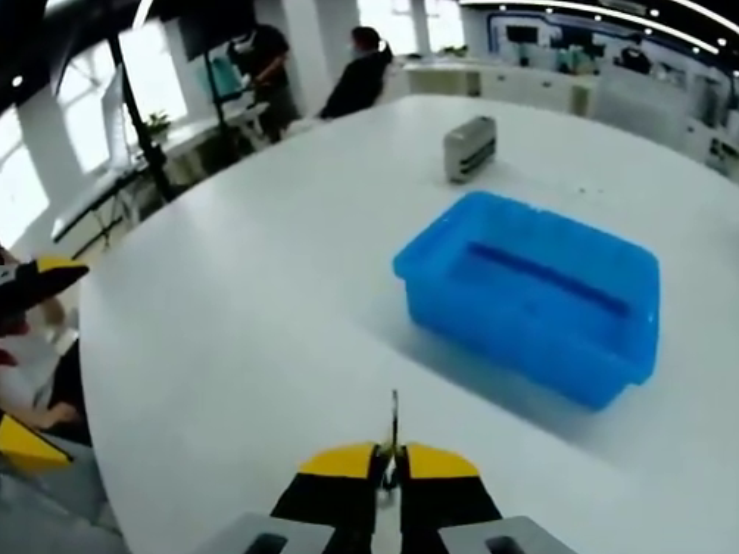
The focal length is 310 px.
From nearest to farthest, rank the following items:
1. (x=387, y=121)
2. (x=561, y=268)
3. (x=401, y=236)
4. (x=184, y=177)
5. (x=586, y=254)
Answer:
1. (x=586, y=254)
2. (x=561, y=268)
3. (x=401, y=236)
4. (x=387, y=121)
5. (x=184, y=177)

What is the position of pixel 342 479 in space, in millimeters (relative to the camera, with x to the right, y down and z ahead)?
(-8, 57, 75)

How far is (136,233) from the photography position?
50.4cm

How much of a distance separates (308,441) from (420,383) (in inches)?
3.13

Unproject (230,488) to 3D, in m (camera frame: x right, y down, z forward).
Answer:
(-0.089, 0.130, 0.148)

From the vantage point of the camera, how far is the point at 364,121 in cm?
74.1

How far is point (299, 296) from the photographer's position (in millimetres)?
270

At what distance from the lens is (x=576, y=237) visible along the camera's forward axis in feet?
0.675

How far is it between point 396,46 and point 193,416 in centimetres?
579.9

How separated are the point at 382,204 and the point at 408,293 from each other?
0.193 meters

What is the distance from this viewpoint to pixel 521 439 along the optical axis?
0.146 meters

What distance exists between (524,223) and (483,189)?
149 millimetres

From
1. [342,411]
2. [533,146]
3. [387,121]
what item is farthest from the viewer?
[387,121]

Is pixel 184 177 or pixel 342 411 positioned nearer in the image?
pixel 342 411

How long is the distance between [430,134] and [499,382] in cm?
52.9

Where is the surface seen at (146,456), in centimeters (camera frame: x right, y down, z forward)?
(-17.5, 13.4, 16.5)

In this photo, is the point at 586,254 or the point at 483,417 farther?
the point at 586,254

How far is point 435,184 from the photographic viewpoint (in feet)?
1.285

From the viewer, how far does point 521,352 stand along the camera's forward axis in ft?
0.536

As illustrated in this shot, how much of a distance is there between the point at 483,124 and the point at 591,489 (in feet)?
1.383

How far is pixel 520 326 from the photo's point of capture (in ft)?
0.501

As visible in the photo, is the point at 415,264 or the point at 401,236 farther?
the point at 401,236

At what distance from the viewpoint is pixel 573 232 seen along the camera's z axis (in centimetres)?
20.6
